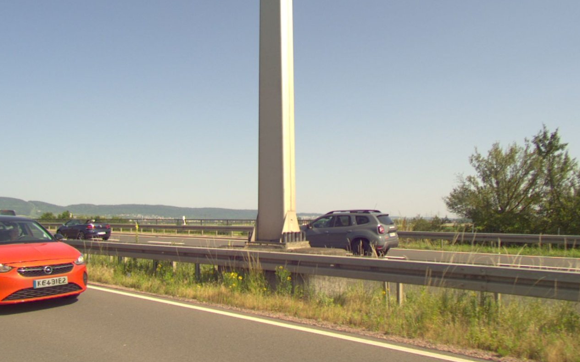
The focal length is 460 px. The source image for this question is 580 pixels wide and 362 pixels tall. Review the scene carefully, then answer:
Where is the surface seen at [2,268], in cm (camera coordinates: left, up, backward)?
(519, -153, -776)

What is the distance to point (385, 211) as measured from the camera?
608 inches

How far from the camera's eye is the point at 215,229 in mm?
28225

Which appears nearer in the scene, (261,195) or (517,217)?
(261,195)

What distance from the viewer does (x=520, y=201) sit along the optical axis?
984 inches

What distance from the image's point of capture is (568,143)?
68.3 feet

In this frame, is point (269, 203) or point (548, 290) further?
point (269, 203)

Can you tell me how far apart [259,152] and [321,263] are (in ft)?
7.88

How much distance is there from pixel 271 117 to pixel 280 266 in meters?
2.60

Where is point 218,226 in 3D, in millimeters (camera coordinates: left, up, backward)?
(4481, -2761, -27942)

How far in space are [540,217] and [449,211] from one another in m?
5.16

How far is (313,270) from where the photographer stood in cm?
690

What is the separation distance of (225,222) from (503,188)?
16.2 m

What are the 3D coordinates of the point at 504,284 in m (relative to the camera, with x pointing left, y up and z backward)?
(-2.48, -1.18, -5.47)

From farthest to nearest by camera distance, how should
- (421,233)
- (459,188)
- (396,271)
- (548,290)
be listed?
(459,188) → (421,233) → (396,271) → (548,290)

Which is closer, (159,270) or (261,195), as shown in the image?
(261,195)

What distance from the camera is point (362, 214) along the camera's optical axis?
15.8 m

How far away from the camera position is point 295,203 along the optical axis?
26.3 feet

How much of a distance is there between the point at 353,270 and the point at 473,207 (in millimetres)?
17959

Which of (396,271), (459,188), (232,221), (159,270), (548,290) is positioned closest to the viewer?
(548,290)

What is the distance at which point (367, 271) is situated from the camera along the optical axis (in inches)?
257

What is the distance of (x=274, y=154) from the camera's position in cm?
805

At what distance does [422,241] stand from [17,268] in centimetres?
1120
